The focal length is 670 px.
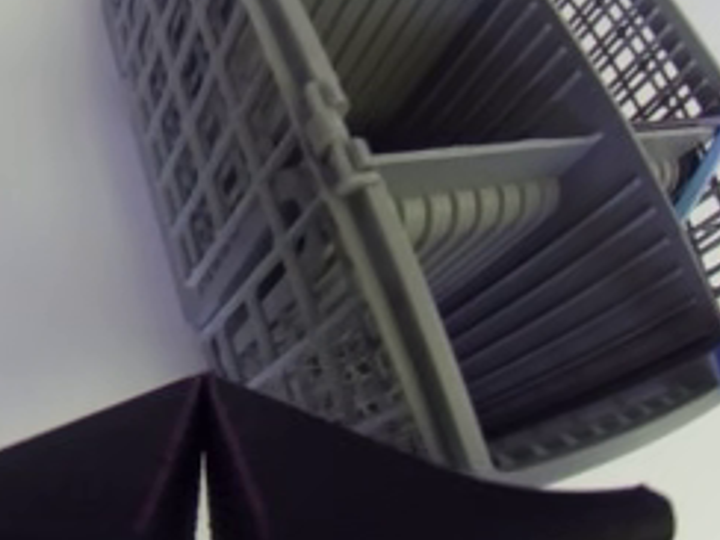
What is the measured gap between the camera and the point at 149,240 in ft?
0.687

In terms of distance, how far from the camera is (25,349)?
7.01 inches

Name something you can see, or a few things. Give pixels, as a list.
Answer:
- basket (358,131)

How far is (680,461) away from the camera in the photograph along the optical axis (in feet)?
0.906

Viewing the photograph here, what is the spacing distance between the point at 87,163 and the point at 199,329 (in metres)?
0.071

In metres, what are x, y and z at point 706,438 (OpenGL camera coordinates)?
(0.173, -0.083, -0.291)

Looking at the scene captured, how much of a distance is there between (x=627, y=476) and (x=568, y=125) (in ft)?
0.528

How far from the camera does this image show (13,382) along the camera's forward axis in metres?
0.173

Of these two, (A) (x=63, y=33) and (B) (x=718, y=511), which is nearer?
(A) (x=63, y=33)

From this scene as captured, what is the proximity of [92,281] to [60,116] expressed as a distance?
0.064 meters

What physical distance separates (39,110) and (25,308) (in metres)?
0.075

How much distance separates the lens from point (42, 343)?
0.181 metres

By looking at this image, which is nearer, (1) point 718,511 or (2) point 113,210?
(2) point 113,210

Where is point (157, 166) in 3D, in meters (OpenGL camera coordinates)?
(-0.064, 0.033, -0.204)

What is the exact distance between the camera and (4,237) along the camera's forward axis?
18.8 centimetres

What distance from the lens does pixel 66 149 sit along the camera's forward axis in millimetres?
210

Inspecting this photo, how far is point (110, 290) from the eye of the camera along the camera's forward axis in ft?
0.648
